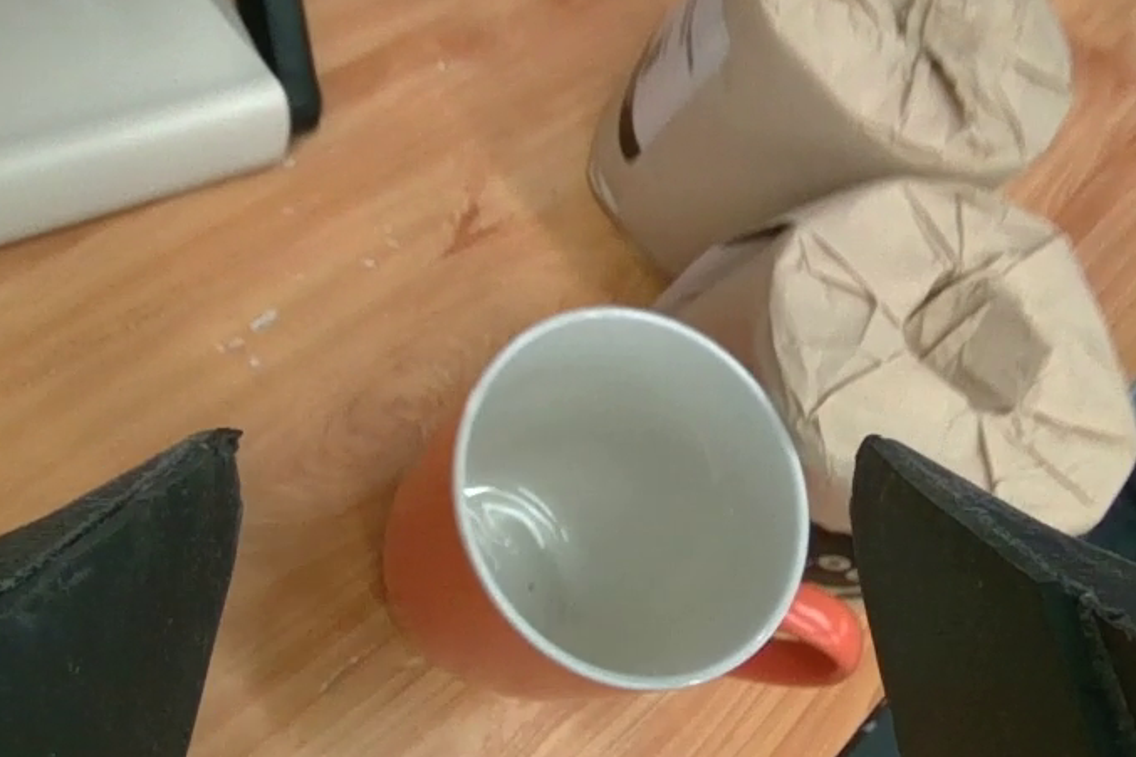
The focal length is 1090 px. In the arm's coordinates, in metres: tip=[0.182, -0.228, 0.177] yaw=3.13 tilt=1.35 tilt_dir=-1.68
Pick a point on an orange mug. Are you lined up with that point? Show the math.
Orange mug: at (608, 511)
Where the gripper would land if lowered straight down: (312, 655)
Gap right in the image ~ 0.072 m
Gap up in the image ~ 0.040 m
Image right, in the arm's axes = (cos(yaw), sin(yaw)) = (cos(3.13), sin(3.13)) = (-1.000, 0.012)
Image up, in the arm's axes = (-sin(yaw), cos(yaw)) = (-0.012, -1.000)
Move = gap right * image right + gap up * image up = 0.072 * (-1.000, 0.012) + 0.040 * (-0.012, -1.000) = (-0.072, -0.039) m
New position = tip + move = (0.182, -0.228) + (-0.072, -0.039) = (0.110, -0.267) m
Length of the move = sqrt((-0.072)**2 + (-0.039)**2) = 0.082 m
Lined up (within 0.02 m)? 0.082 >= 0.02, so no
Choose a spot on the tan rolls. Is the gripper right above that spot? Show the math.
Tan rolls: at (898, 195)
Where the gripper would land if lowered straight down: (312, 655)
Gap right in the image ~ 0.114 m
Gap up in the image ~ 0.103 m
Image right, in the arm's axes = (cos(yaw), sin(yaw)) = (cos(3.13), sin(3.13)) = (-1.000, 0.012)
Image up, in the arm's axes = (-sin(yaw), cos(yaw)) = (-0.012, -1.000)
Move = gap right * image right + gap up * image up = 0.114 * (-1.000, 0.012) + 0.103 * (-0.012, -1.000) = (-0.115, -0.102) m
New position = tip + move = (0.182, -0.228) + (-0.115, -0.102) = (0.067, -0.330) m
Length of the move = sqrt((-0.115)**2 + (-0.102)**2) = 0.154 m
Lined up (within 0.02 m)? 0.154 >= 0.02, so no
